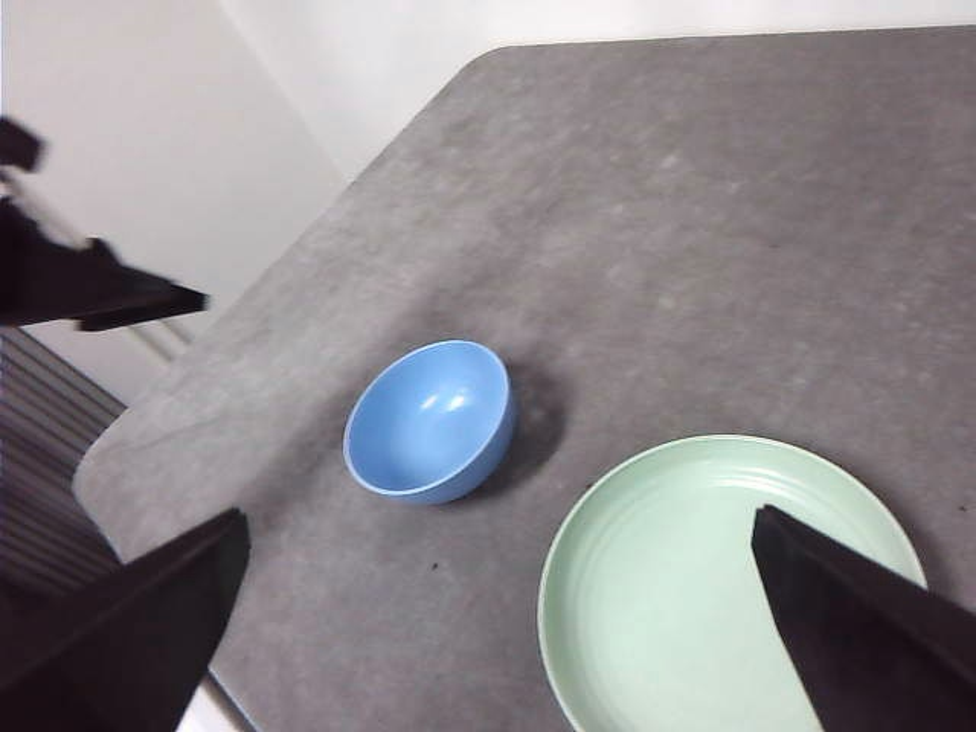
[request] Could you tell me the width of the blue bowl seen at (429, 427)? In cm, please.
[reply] roughly 13.1 centimeters
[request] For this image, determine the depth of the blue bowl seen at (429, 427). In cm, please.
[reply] roughly 55.2 centimeters
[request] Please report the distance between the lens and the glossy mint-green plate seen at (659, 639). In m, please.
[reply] roughly 0.385 meters
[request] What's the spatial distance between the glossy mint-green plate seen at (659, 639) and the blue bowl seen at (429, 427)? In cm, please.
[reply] roughly 24.4 centimeters
